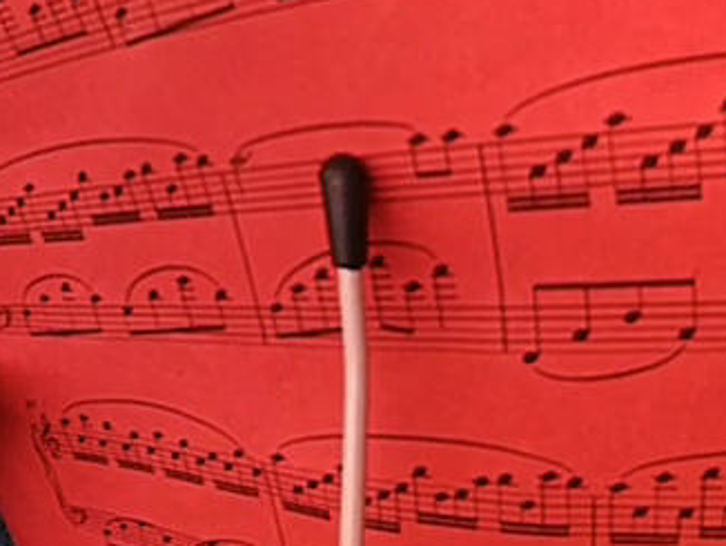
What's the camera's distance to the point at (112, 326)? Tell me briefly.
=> Roughly 11.8 centimetres.
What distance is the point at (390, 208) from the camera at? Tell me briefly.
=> Around 9.1 centimetres.
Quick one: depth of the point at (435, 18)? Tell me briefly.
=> Close to 7.9 centimetres.
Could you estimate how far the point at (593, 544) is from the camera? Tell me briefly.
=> Close to 9.1 centimetres.
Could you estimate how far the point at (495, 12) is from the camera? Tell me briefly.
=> 7.6 centimetres or so.
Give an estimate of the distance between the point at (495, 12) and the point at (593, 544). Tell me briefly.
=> About 6.6 centimetres, straight-line.
